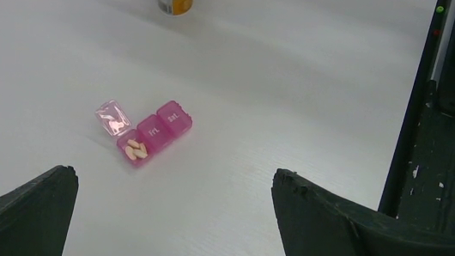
Suppose the lid were carried across to the other side of the gripper. Would the gripper then be to the right of it, as the camera sees it?
Answer:
No
If you stood beside the camera facing the same way as the lens, which side is the lid on, left or right?
Answer:
Left
